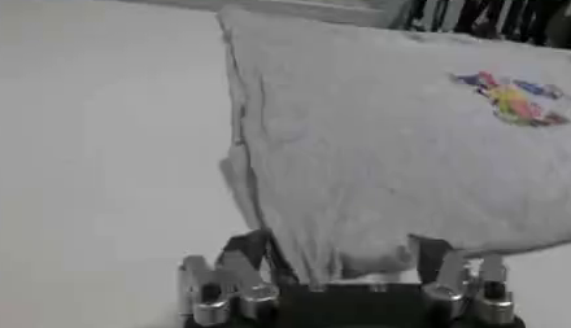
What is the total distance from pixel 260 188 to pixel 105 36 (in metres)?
0.267

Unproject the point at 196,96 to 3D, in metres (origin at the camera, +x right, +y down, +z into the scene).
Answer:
(-0.070, -0.054, 0.344)

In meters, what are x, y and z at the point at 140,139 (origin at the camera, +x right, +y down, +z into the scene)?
(-0.094, -0.016, 0.285)

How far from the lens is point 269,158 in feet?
0.912

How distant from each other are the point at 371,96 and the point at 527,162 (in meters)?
0.140

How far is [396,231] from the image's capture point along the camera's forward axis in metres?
0.233

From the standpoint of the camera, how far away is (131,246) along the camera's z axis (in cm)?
21.1

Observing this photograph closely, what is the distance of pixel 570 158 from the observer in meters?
0.325

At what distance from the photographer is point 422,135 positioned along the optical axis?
12.98 inches

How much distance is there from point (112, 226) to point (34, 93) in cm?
15.7

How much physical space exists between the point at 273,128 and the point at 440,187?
12.2cm

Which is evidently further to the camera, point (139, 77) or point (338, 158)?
point (139, 77)

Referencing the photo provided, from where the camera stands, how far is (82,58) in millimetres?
371

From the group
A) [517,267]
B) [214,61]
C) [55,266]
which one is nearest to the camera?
[55,266]

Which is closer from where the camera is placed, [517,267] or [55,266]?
[55,266]

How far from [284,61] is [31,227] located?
0.278 metres

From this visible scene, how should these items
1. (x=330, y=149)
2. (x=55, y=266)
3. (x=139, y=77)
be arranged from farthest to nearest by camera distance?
(x=139, y=77)
(x=330, y=149)
(x=55, y=266)

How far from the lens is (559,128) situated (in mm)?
373

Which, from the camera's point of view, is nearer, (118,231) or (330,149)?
(118,231)

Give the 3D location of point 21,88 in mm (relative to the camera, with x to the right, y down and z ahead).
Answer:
(-191, -55, 319)

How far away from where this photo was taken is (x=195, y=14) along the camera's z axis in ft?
1.667

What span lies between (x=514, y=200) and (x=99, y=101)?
0.296 m

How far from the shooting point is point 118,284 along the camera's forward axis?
0.632ft
